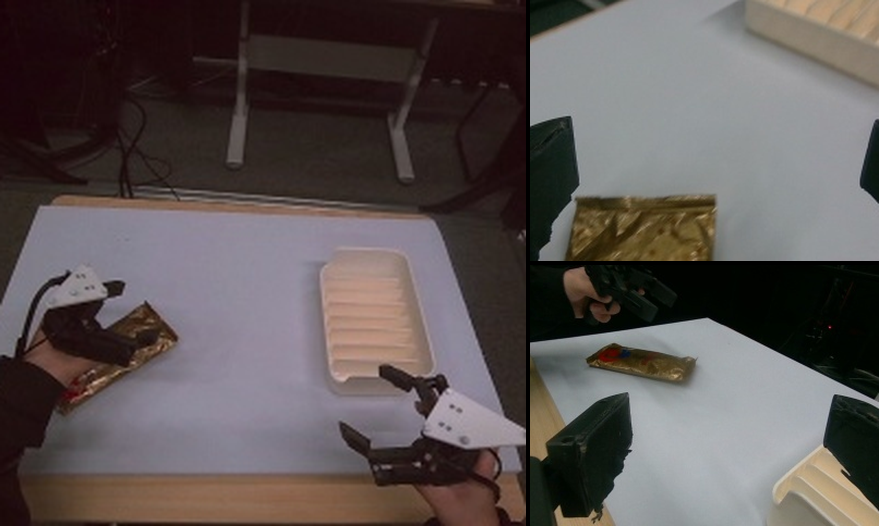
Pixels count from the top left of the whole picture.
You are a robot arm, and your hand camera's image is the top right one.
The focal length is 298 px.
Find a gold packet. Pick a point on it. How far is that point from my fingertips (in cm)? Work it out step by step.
Where the fingertips would meet: at (716, 138), depth ≈ 11.4 cm
Gold packet: at (641, 238), depth ≈ 18.1 cm
Forward = object depth - fingertip depth = 18.1 - 11.4 = 6.7 cm
Right of the fingertips ≈ -4.0 cm
Down from the fingertips ≈ 6.5 cm
Straight-line distance = √(forward² + right² + down²) = √(6.7² + (-4.0)² + 6.5²) = 10.2 cm
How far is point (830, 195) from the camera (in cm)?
23.3
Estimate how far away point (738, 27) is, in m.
0.41
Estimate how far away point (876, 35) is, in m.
0.31
